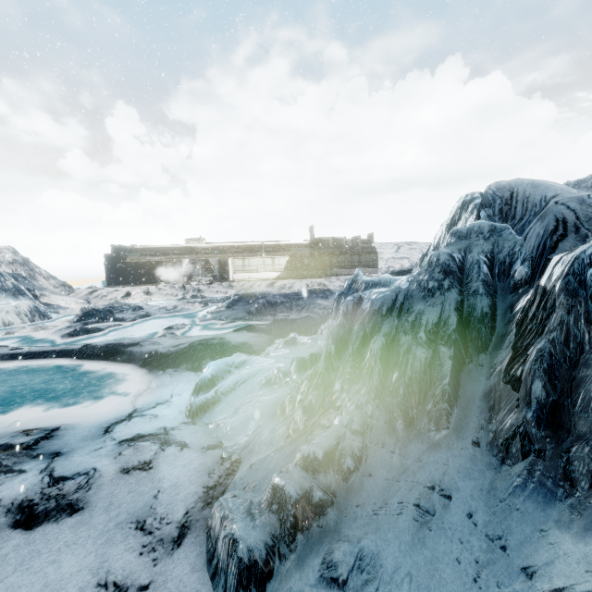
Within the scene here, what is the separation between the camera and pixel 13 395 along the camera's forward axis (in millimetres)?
9812

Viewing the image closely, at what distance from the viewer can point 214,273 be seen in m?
34.8

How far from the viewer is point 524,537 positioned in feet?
7.94

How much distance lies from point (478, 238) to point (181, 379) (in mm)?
9117

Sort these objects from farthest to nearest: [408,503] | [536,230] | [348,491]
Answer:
[536,230]
[348,491]
[408,503]

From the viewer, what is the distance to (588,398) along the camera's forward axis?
254 centimetres

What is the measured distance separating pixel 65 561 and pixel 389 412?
462 cm

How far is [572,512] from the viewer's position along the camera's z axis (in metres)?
2.33

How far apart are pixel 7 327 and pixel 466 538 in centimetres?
2577

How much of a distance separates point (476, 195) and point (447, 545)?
249 inches

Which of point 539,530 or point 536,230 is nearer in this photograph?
point 539,530

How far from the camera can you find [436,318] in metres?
4.05

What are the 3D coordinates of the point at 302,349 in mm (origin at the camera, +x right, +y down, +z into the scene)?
(188, 1662, 9250)

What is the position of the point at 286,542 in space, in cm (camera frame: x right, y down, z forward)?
(-11, 268, 321)

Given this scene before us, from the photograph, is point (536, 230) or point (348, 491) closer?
point (348, 491)

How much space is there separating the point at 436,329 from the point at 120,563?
5057 millimetres

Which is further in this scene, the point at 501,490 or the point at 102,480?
the point at 102,480

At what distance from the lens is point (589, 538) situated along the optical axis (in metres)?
2.15

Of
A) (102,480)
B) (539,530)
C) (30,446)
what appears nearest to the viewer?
(539,530)

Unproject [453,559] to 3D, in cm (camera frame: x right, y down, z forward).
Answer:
(135, 226, 254)

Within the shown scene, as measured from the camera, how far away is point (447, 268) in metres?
4.46

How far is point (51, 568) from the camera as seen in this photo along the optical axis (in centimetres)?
375

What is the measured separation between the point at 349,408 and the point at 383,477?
930 millimetres
